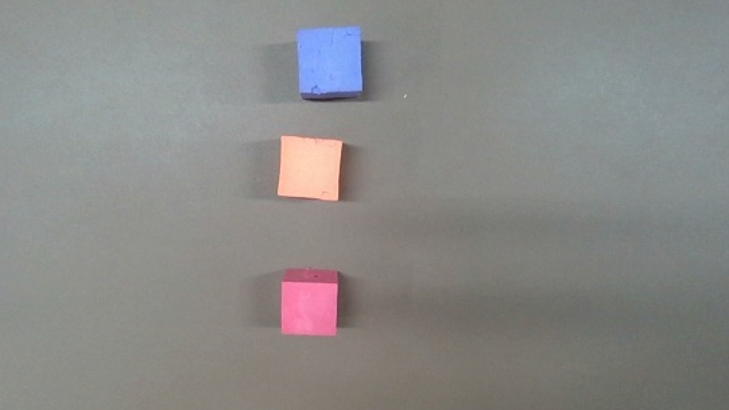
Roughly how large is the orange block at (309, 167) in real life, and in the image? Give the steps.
Physical size: about 5.9 cm
Edges: (307, 197), (312, 138)
Size in pixels = sqrt((312 - 307)^2 + (197 - 138)^2) = 59 px
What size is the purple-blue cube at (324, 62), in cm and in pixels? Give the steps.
Physical size: about 5.9 cm
Edges: (299, 64), (360, 61)
Size in pixels = sqrt((360 - 299)^2 + (64 - 61)^2) = 61 px
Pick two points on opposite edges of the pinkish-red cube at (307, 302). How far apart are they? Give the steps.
Physical size: about 5.9 cm
Edges: (282, 302), (337, 302)
Size in pixels = 337 - 282 = 55 px
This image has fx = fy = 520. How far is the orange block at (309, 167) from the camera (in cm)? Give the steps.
Distance = focal length * physical size / size in pixels = 520 * 5.9 / 59 = 52.0 cm
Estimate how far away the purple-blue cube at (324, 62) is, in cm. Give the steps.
Distance = focal length * physical size / size in pixels = 520 * 5.9 / 61 = 50.3 cm
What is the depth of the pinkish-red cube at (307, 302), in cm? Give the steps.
Distance = focal length * physical size / size in pixels = 520 * 5.9 / 55 = 55.8 cm
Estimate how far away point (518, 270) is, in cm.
60.9
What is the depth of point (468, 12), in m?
0.545
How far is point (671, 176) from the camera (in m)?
0.581
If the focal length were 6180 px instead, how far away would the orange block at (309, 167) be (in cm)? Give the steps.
Distance = focal length * physical size / size in pixels = 6180 * 5.9 / 59 = 618.0 cm
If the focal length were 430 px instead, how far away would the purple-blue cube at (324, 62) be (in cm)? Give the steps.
Distance = focal length * physical size / size in pixels = 430 * 5.9 / 61 = 41.6 cm
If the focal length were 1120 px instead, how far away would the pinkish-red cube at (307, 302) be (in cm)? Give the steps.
Distance = focal length * physical size / size in pixels = 1120 * 5.9 / 55 = 120.1 cm
